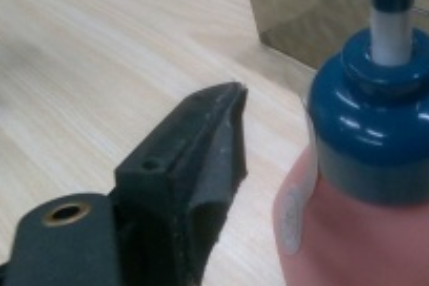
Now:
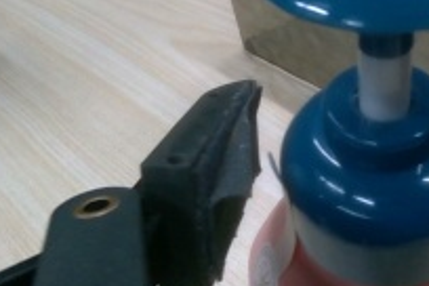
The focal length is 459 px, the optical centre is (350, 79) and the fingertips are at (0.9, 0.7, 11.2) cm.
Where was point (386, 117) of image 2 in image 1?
[392, 63]
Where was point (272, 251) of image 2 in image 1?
[296, 189]
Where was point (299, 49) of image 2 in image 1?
[313, 40]
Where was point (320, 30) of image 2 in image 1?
[333, 21]
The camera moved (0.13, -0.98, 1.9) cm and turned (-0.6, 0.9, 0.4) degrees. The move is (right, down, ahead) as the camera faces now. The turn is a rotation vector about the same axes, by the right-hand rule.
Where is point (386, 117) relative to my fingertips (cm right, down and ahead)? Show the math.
Match in image 1: (392, 63)
Lens distortion: small
Corrected for the turn = (392, 63) rotated by (0.6, -0.9, -0.4) degrees = (385, 58)
Shift in y = 58 - 117 = -59 px
Pixels from centre = 58 - 79 = -21 px
Depth = (focal length * move down - pixels from centre * move ahead) / shift = (459 * (-0.98) - (-21) * 1.9) / (-59) = (-449.82 - (-39.9)) / (-59) = -409.92 / (-59) = 6.9 cm
Right of the camera = (x - centre x) * depth / focal length = (386 - 350) * 6.9 / 459 = 0.5 cm
Down from the camera = (y - centre y) * depth / focal length = (117 - 79) * 6.9 / 459 = 0.6 cm
From the fingertips = (right, down, depth) - fingertips = (0.5, 0.6, 6.9) - (0.9, 0.7, 11.2) = (-0.4, -0.1, -4.3) cm
Between the fingers? maybe
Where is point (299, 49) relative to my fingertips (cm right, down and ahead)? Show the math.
Match in image 1: (313, 40)
Lens distortion: small
Corrected for the turn = (313, 40) rotated by (0.6, -0.9, -0.4) degrees = (305, 35)
Shift in y = 35 - 49 = -14 px
Pixels from centre = 35 - 79 = -44 px
Depth = (focal length * move down - pixels from centre * move ahead) / shift = (459 * (-0.98) - (-44) * 1.9) / (-14) = (-449.82 - (-83.6)) / (-14) = -366.22 / (-14) = 26.2 cm
Right of the camera = (x - centre x) * depth / focal length = (299 - 350) * 26.2 / 459 = -2.9 cm
Down from the camera = (y - centre y) * depth / focal length = (49 - 79) * 26.2 / 459 = -1.7 cm
From the fingertips = (right, down, depth) - fingertips = (-2.9, -1.7, 26.2) - (0.9, 0.7, 11.2) = (-3.8, -2.4, 15.0) cm
Between the fingers? no
